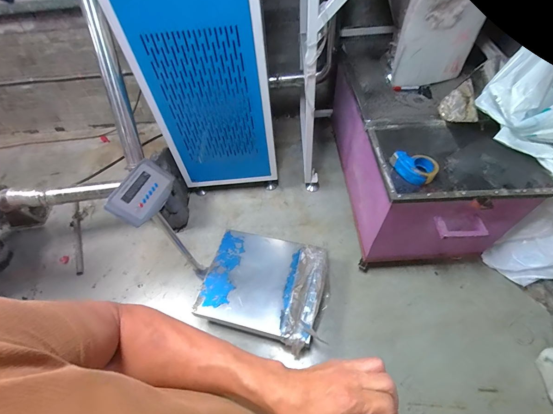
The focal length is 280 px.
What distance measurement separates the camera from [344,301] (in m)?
1.534

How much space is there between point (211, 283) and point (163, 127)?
0.949m

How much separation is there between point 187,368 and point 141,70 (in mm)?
1575

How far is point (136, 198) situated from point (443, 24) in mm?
1494

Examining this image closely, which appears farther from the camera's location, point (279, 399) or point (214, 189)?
point (214, 189)

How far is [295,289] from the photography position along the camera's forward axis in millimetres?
1422

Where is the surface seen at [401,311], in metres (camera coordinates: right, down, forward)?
(0.649, 0.545, 1.467)

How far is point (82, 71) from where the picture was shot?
90.29 inches

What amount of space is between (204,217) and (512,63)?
1772 mm

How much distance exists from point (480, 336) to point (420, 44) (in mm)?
1401

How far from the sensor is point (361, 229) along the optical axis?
1543 millimetres

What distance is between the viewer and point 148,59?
4.521 ft

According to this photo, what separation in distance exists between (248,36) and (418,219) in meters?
1.082

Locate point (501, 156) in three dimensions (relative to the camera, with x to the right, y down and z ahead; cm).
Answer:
(94.0, -20.8, 118.1)

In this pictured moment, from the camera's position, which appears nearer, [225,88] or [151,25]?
[151,25]

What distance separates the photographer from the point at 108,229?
1.949 m

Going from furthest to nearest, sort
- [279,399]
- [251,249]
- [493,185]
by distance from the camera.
[251,249], [493,185], [279,399]

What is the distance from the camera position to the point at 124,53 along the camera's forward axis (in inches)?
57.85

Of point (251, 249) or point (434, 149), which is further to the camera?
point (251, 249)

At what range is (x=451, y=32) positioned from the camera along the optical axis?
130.0cm

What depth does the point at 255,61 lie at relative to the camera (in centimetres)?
134.2

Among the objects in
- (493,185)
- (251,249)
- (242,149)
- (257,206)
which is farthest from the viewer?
(257,206)

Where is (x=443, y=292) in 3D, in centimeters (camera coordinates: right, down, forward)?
(88.5, 45.7, 150.1)
